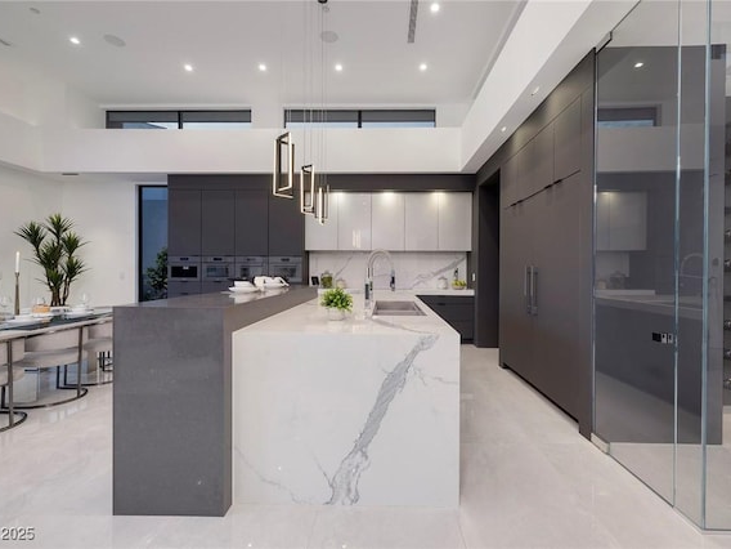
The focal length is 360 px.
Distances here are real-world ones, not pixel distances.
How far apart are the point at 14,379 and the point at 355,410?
3063 mm

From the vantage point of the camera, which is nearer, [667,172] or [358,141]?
[667,172]

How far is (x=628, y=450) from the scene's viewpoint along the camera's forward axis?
2317mm

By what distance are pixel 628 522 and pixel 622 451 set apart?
71cm

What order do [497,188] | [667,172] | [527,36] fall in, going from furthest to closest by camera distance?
[497,188] → [527,36] → [667,172]

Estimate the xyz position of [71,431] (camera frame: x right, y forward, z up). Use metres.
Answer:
(-2.29, 2.85, -1.22)

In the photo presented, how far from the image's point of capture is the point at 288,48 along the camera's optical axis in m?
4.67

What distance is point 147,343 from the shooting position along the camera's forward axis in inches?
72.3

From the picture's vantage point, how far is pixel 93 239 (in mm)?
6634

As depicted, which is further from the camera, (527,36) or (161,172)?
(161,172)

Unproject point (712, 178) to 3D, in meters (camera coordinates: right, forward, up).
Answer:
(2.02, 2.03, 0.56)

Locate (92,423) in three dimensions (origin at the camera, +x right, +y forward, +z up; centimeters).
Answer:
(-225, 301, -122)

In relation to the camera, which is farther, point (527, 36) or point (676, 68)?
point (527, 36)

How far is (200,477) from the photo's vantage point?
1.82 metres

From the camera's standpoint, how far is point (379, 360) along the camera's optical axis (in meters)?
1.90

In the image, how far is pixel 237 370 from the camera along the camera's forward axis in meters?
1.93

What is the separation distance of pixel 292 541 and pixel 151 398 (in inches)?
38.4

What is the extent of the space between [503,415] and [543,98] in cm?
288

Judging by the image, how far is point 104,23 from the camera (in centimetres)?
430

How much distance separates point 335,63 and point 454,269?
367 cm

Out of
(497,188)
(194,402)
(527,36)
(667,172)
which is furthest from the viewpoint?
(497,188)

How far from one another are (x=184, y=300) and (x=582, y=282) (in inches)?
110

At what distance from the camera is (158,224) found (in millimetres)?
6840
